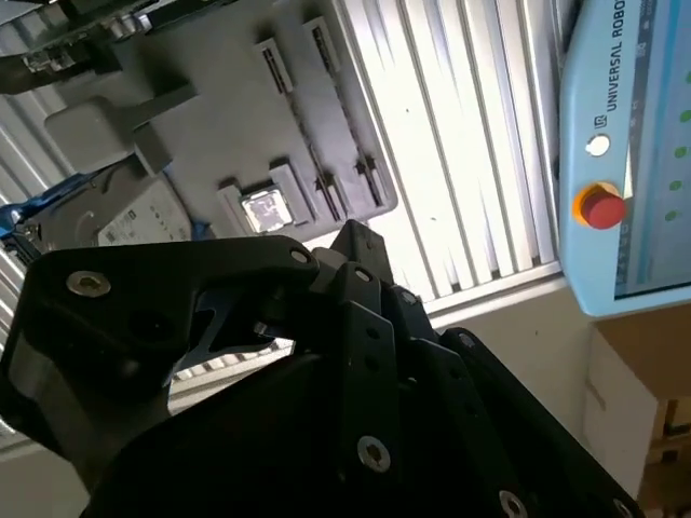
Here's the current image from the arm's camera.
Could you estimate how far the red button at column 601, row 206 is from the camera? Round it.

32 cm

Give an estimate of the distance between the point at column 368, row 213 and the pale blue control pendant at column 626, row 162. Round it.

21 cm

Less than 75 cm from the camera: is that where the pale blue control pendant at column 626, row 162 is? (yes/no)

yes

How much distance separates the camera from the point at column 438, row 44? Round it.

31 cm

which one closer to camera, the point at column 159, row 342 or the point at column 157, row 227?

the point at column 159, row 342

